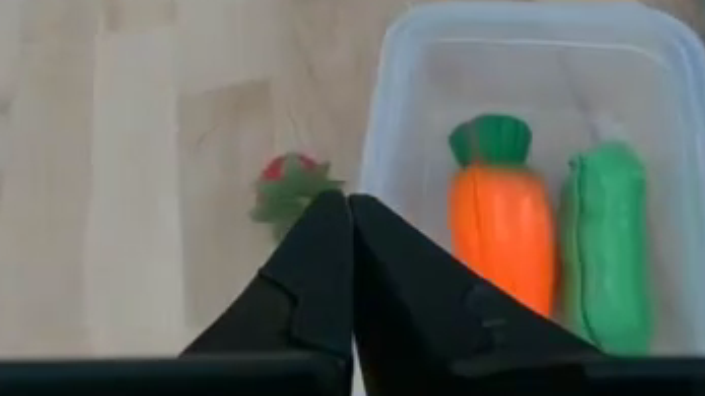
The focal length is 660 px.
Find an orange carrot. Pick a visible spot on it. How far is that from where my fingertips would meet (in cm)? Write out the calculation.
Where the fingertips would meet: pixel (354, 229), depth ≈ 11.0 cm
Orange carrot: pixel (502, 216), depth ≈ 23.7 cm
Forward = object depth - fingertip depth = 23.7 - 11.0 = 12.7 cm
Right of the fingertips ≈ 6.5 cm
Down from the fingertips ≈ 1.8 cm
Total distance = √(forward² + right² + down²) = √(12.7² + 6.5² + 1.8²) = 14.4 cm
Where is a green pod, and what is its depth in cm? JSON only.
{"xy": [610, 244], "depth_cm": 23.5}
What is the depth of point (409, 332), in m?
0.069
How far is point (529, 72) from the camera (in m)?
0.292
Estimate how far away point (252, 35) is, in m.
0.352
